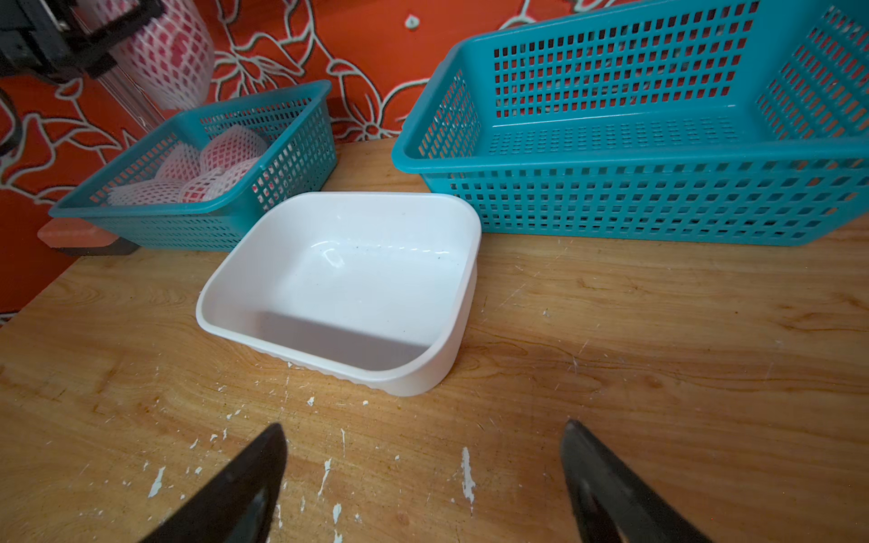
Would the NumPy slice img[:, :img.shape[1] // 2] include the part of the teal basket located at x=668, y=121?
No
Would swinging the camera right bring the teal basket located at x=668, y=121 closer to the middle of the image?
Yes
